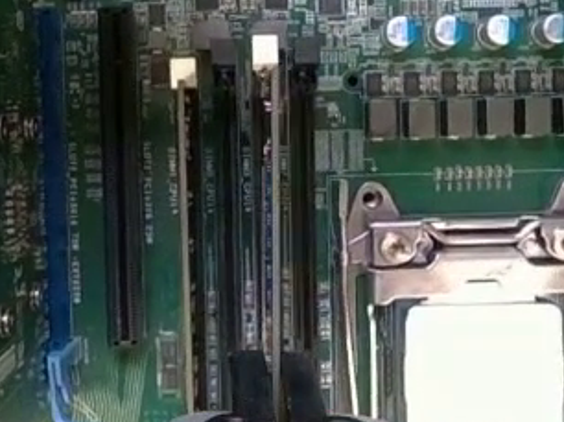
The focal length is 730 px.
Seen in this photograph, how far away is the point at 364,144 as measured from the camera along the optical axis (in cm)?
20.0

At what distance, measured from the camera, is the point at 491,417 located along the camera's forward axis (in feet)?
0.672

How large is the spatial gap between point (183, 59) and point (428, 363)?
10.4 centimetres

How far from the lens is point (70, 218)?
196mm

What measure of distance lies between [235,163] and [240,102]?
0.053ft

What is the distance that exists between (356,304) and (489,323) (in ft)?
0.117

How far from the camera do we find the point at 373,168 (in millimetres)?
201

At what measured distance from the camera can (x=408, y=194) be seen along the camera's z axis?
202 millimetres

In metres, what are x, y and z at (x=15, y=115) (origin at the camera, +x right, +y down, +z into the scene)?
(-0.061, -0.022, 0.162)

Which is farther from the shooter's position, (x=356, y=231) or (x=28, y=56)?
(x=356, y=231)

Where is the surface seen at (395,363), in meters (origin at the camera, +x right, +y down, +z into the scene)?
(0.030, 0.041, 0.202)

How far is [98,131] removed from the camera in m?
0.194

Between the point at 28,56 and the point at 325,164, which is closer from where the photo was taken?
the point at 28,56

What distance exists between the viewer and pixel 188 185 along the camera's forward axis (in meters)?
0.183

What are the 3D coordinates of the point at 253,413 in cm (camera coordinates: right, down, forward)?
(-0.5, 3.3, 12.1)

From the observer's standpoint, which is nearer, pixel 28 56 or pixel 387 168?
pixel 28 56

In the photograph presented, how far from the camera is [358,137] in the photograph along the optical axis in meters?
0.200

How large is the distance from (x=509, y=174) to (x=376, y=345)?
0.194ft

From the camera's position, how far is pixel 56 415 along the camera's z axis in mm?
187

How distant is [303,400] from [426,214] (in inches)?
3.37

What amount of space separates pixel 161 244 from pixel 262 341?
0.125 ft
